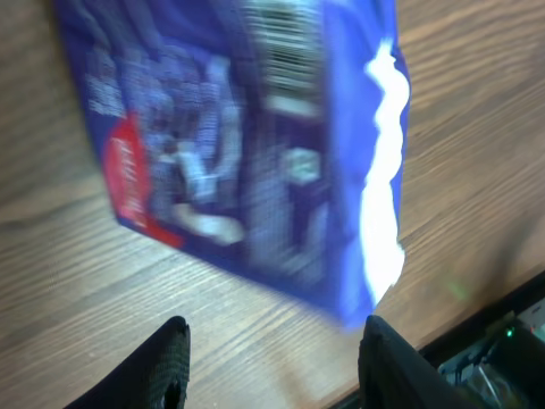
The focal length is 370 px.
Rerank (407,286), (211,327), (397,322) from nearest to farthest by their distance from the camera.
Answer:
(211,327)
(407,286)
(397,322)

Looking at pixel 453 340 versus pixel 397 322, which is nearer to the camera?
pixel 397 322

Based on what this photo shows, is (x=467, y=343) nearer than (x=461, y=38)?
No

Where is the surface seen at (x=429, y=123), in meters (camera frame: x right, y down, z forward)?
(0.114, -0.059, 0.269)

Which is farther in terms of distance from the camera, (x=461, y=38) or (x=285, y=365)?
(x=285, y=365)

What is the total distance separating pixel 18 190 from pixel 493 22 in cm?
30.4

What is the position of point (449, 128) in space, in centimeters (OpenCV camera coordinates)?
(13.4, -5.7, 28.0)

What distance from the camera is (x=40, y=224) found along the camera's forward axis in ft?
0.621

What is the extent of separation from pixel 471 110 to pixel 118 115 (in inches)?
9.93

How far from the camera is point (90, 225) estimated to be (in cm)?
20.1

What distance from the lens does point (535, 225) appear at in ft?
1.354

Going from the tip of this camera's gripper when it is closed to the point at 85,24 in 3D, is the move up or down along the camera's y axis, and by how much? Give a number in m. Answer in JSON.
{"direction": "up", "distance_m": 0.107}

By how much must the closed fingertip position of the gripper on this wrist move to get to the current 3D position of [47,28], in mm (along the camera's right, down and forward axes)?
(-92, -108, 57)

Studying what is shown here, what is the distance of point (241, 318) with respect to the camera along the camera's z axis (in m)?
0.287

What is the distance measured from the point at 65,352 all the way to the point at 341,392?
0.302m

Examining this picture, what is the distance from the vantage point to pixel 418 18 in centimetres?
22.2

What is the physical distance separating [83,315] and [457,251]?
0.336 meters

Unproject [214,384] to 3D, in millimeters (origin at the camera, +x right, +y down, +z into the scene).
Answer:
(-50, 155, 314)

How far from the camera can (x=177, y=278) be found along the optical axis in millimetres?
243

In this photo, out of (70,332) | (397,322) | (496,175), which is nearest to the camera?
(70,332)

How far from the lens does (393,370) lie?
6.7 cm

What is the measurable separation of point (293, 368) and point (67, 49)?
31.7 centimetres

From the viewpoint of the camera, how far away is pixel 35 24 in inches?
5.90

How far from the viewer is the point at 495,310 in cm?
45.7

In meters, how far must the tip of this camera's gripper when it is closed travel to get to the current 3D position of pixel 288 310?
0.219

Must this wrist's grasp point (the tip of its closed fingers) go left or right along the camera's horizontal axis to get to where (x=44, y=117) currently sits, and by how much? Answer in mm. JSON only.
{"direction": "left", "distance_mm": 103}

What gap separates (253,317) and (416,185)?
6.57 inches
